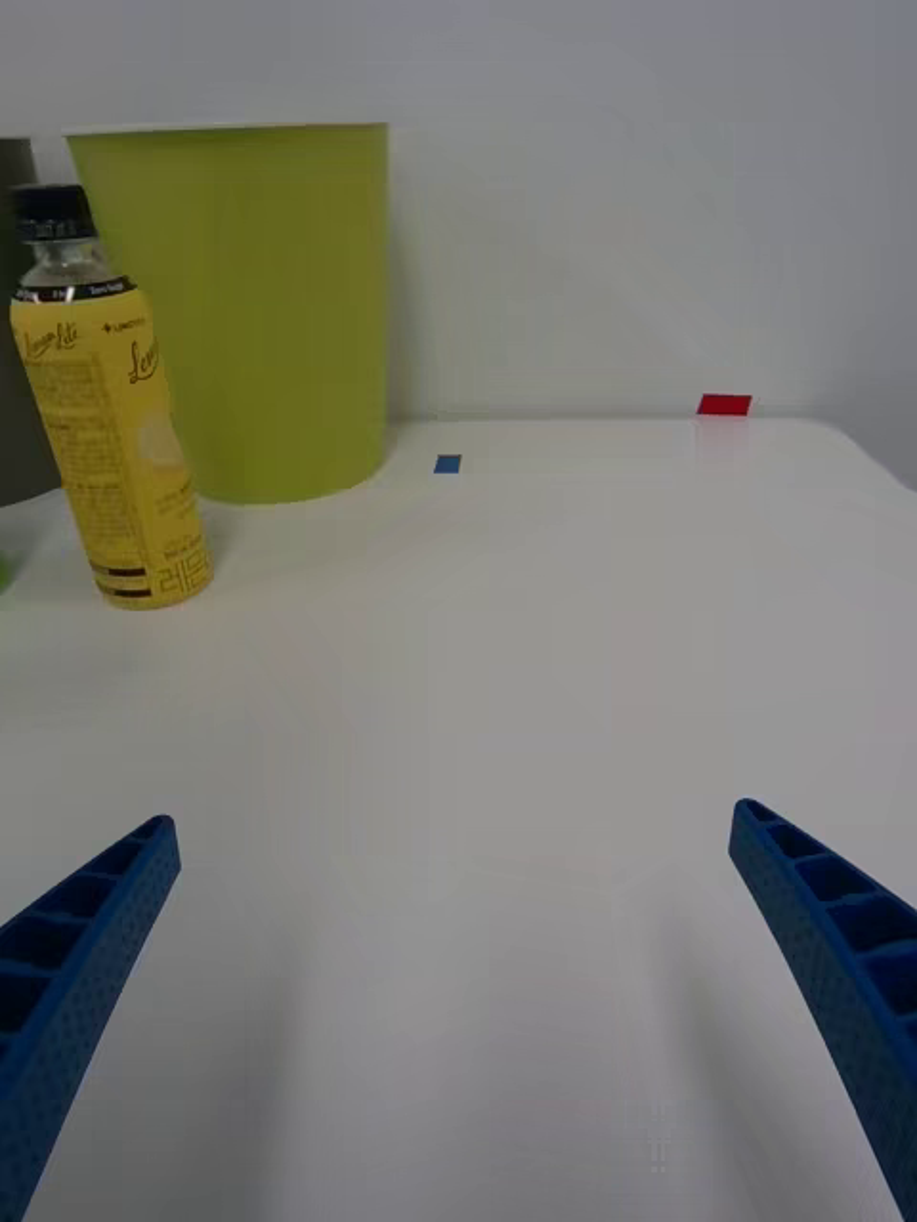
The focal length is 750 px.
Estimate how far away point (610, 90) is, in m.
0.536
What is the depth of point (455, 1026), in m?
0.222
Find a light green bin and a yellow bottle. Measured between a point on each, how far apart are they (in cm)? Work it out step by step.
Light green bin: at (239, 308), depth ≈ 45.7 cm
Yellow bottle: at (113, 411), depth ≈ 36.0 cm
Gap in the image plane ≈ 9.5 cm
Depth gap = 45.7 - 36.0 = 9.7 cm
Straight-line distance = sqrt(gap in the image plane^2 + depth gap^2) = sqrt(9.5^2 + 9.7^2) = 13.6 cm
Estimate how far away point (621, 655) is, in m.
0.374
